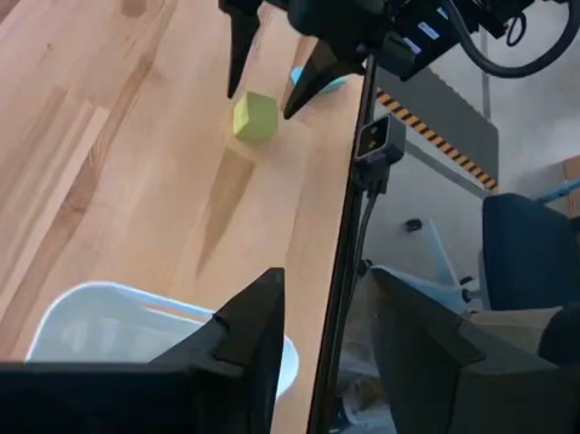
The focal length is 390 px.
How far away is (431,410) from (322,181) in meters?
0.34

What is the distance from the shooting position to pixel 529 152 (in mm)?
2663

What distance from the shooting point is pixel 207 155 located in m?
0.34

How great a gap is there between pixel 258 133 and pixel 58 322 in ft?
0.75

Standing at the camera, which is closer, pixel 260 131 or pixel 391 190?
pixel 260 131

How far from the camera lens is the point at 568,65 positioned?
11.791 feet

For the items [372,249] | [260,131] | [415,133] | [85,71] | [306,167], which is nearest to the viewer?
[85,71]

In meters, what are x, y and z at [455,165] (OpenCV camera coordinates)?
(0.917, -0.288, 2.148)

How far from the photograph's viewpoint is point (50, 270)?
0.826 feet

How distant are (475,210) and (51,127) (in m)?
2.17

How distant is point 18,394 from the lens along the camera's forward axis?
3.5cm

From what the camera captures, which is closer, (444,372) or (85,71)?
(444,372)

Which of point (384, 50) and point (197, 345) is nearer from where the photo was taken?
point (197, 345)

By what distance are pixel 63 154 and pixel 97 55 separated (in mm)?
91

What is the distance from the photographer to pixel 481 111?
2.50 meters

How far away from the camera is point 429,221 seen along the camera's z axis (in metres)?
1.82

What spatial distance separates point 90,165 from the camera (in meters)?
0.28

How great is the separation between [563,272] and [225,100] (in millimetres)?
1268

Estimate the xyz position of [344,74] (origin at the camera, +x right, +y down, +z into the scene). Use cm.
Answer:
(4.3, -11.3, 31.0)

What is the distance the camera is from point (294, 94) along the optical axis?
0.32 m

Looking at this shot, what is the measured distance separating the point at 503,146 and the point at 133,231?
8.887ft

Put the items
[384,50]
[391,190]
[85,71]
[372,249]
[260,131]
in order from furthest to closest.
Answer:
1. [391,190]
2. [372,249]
3. [260,131]
4. [85,71]
5. [384,50]

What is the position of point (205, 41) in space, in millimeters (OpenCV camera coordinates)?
(-80, -166, 372)
